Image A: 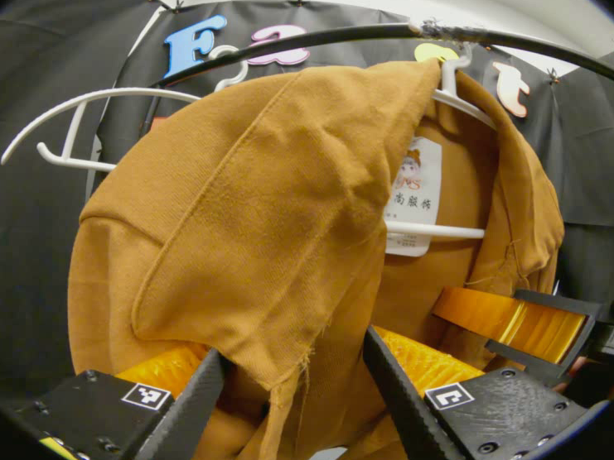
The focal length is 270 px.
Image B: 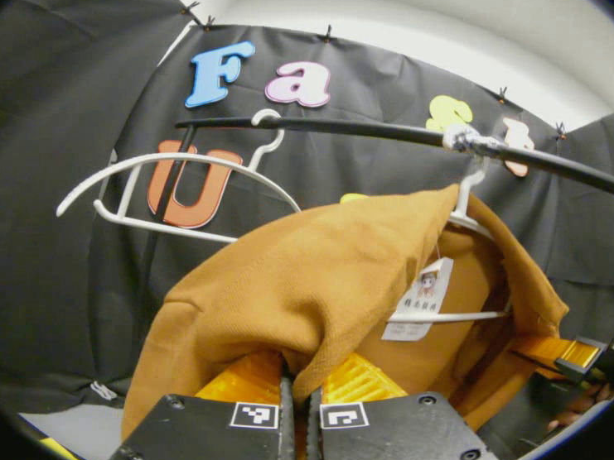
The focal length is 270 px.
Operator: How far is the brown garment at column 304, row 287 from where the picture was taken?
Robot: The range from the camera to the brown garment at column 304, row 287 is 10.8 cm.
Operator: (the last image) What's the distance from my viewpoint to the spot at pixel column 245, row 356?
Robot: The camera sees the spot at pixel column 245, row 356 at a depth of 11.0 cm.
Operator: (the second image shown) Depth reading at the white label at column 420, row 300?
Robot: Seen from the camera, the white label at column 420, row 300 lies at a depth of 18.6 cm.
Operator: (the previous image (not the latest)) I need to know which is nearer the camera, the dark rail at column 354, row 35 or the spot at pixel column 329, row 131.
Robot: Comparing the dark rail at column 354, row 35 with the spot at pixel column 329, row 131, the nearer to the camera is the spot at pixel column 329, row 131.
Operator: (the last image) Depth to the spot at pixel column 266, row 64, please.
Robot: The distance from the camera to the spot at pixel column 266, row 64 comes out to 73.4 cm.
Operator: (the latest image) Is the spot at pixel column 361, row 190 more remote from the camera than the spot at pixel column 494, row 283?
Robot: yep
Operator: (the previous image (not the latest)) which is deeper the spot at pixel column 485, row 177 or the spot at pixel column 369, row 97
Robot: Given the spot at pixel column 485, row 177 and the spot at pixel column 369, row 97, the farther one from the lens is the spot at pixel column 485, row 177.
